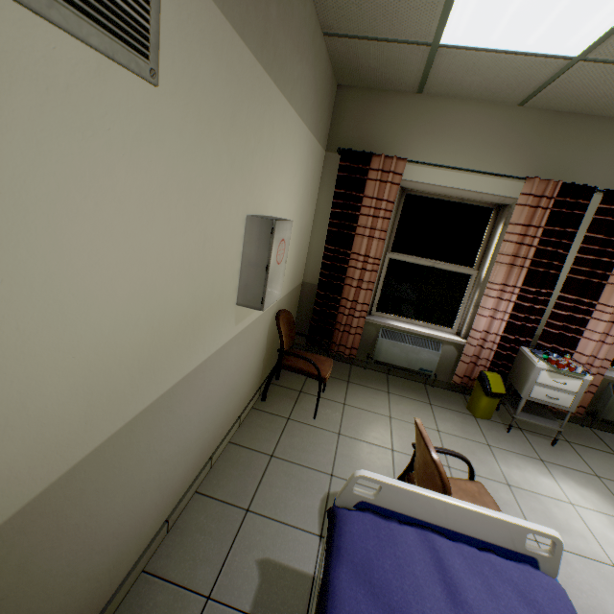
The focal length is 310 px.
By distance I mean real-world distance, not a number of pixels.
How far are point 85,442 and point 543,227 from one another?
13.6 feet

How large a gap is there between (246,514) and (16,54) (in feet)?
7.63

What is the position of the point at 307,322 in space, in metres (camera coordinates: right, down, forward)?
(0.01, 0.22, 4.28)

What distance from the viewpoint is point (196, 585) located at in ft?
5.23

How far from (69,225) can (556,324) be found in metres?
4.35

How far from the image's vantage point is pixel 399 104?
3.37 metres

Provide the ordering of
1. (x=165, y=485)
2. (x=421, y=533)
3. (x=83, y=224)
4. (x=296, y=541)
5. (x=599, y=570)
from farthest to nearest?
(x=599, y=570), (x=296, y=541), (x=165, y=485), (x=421, y=533), (x=83, y=224)

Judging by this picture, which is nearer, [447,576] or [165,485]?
[447,576]

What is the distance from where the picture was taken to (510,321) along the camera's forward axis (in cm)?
359

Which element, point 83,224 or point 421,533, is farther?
point 421,533

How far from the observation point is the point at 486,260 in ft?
11.9

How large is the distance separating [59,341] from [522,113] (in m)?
4.26

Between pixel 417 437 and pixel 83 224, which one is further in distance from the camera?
pixel 417 437

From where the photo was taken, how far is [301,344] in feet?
14.3

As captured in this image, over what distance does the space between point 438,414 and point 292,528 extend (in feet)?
7.26

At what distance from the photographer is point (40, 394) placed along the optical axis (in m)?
0.85

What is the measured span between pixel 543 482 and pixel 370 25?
13.3ft

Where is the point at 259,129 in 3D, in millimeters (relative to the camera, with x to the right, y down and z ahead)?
(-277, -1032, 1790)

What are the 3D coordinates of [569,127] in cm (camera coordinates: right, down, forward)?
(266, -182, 311)

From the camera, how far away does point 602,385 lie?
3682mm

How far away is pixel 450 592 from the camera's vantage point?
3.96ft

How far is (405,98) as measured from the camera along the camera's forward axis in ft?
11.0

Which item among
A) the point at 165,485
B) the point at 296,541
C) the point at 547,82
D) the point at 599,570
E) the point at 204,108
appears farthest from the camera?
the point at 547,82
